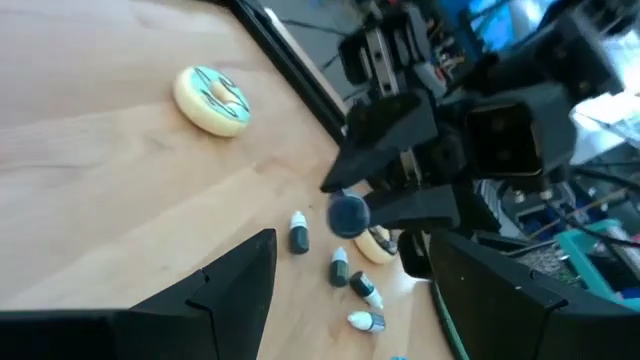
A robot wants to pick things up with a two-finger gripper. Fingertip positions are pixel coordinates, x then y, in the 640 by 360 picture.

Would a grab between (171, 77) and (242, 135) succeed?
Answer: Yes

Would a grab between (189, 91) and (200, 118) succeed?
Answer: No

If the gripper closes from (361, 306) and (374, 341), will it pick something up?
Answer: Yes

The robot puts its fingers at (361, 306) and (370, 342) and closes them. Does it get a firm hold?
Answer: Yes

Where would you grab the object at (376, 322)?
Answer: [[359, 305], [367, 344]]

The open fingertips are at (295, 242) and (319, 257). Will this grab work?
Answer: No

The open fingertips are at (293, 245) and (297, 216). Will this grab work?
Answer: No

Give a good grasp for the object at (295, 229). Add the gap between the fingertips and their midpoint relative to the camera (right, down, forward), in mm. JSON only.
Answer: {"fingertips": [[291, 201], [299, 271]], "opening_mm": 84, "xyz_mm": [-29, 53, 338]}

